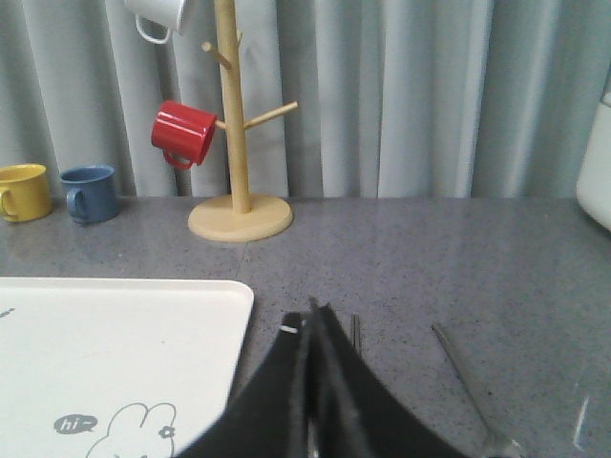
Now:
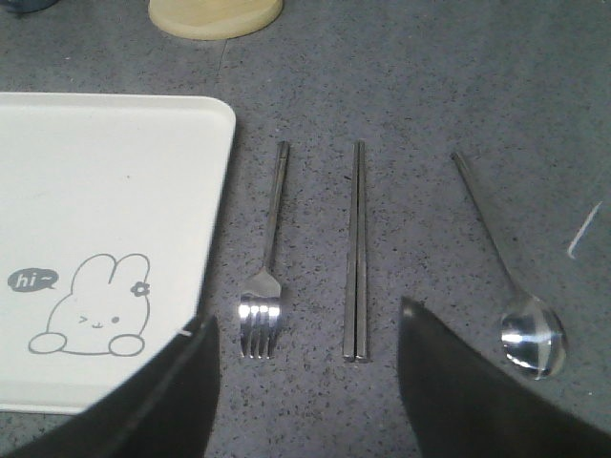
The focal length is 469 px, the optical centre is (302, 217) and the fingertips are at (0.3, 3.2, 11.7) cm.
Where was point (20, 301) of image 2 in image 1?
[63, 441]
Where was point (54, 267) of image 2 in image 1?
[95, 414]
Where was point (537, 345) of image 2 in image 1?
out of view
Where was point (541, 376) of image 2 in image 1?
out of view
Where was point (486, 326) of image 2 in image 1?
out of view
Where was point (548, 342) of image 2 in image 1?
out of view
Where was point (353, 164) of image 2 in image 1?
[350, 332]
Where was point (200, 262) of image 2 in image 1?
[218, 410]
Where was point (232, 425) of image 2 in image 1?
out of view
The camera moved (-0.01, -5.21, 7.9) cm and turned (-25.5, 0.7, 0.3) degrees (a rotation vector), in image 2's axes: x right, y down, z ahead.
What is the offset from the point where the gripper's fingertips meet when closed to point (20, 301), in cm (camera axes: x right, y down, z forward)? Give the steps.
Match in image 1: (63, 441)
Lens distortion: small
Corrected for the turn = (63, 441) rotated by (25.5, -0.7, -0.3) degrees = (80, 219)
Shift in y = 219 - 301 = -82 px
Pixels from centre = 219 - 217 = 2 px
Depth = (focal length * move down - pixels from centre * move ahead) / shift = (469 * (-5.21) - 2 * 7.9) / (-82) = (-2443.49 - 15.8) / (-82) = -2459.29 / (-82) = 30.0 cm
Right of the camera ≈ -17.8 cm
Down from the camera ≈ 5.3 cm
From the fingertips = (right, down, depth) - fingertips = (-17.8, 5.3, 30.0) - (0.3, 3.2, 11.7) = (-18.1, 2.1, 18.3) cm
Between the fingers? no
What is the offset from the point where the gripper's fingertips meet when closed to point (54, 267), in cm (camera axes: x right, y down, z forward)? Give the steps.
Match in image 1: (95, 414)
Lens distortion: small
Corrected for the turn = (95, 414) rotated by (25.5, -0.7, -0.3) degrees = (105, 196)
Shift in y = 196 - 267 = -71 px
Pixels from centre = 196 - 217 = -21 px
Depth = (focal length * move down - pixels from centre * move ahead) / shift = (469 * (-5.21) - (-21) * 7.9) / (-71) = (-2443.49 - (-165.9)) / (-71) = -2277.59 / (-71) = 32.1 cm
Right of the camera ≈ -16.8 cm
Down from the camera ≈ 3.4 cm
From the fingertips = (right, down, depth) - fingertips = (-16.8, 3.4, 32.1) - (0.3, 3.2, 11.7) = (-17.1, 0.2, 20.4) cm
Between the fingers? no
